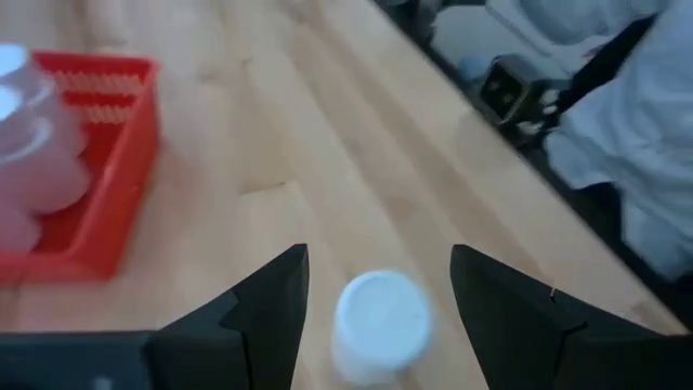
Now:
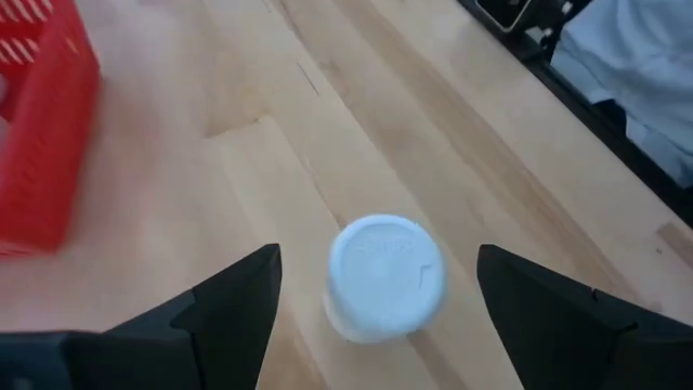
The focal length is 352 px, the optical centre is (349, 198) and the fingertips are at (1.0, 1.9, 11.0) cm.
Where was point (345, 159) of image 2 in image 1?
[357, 222]
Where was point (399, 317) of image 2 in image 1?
[392, 355]
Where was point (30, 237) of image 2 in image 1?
[96, 266]
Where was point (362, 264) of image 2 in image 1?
[365, 309]
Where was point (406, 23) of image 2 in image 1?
[416, 111]
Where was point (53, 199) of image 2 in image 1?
[116, 236]
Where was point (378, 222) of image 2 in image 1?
[381, 277]
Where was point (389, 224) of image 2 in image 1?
[390, 279]
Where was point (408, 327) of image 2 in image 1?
[400, 362]
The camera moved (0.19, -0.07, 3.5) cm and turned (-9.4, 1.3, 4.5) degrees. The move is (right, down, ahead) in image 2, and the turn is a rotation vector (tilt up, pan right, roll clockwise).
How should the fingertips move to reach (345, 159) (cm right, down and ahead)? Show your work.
Same point in image 1: (357, 222)
Lens distortion: small
Corrected for the turn = (357, 222) rotated by (9.4, -1.3, -4.5) degrees = (349, 164)
Parallax in y = 164 - 159 = 5 px, too small to triangulate
Depth ~ 21.4 cm
Right of the camera = (x - centre x) * depth / focal length = (345 - 349) * 21.4 / 352 = -0.2 cm
Down from the camera = (y - centre y) * depth / focal length = (159 - 198) * 21.4 / 352 = -2.4 cm
From the fingertips = (right, down, depth) - fingertips = (-0.2, -2.4, 21.4) - (1.0, 1.9, 11.0) = (-1.2, -4.3, 10.4) cm
Between the fingers? no
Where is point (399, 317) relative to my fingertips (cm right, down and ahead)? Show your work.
Same point in image 1: (392, 355)
Lens distortion: small
Corrected for the turn = (392, 355) rotated by (9.4, -1.3, -4.5) degrees = (391, 286)
Parallax in y = 286 - 317 = -31 px
Pixels from centre = 286 - 198 = 88 px
Depth = (focal length * move down - pixels from centre * move ahead) / parallax = (352 * (-0.07) - 88 * 3.5) / (-31) = (-24.64 - 308) / (-31) = -332.64 / (-31) = 10.7 cm
Right of the camera = (x - centre x) * depth / focal length = (399 - 349) * 10.7 / 352 = 1.5 cm
Down from the camera = (y - centre y) * depth / focal length = (317 - 198) * 10.7 / 352 = 3.6 cm
From the fingertips = (right, down, depth) - fingertips = (1.5, 3.6, 10.7) - (1.0, 1.9, 11.0) = (0.5, 1.7, -0.3) cm
Between the fingers? maybe
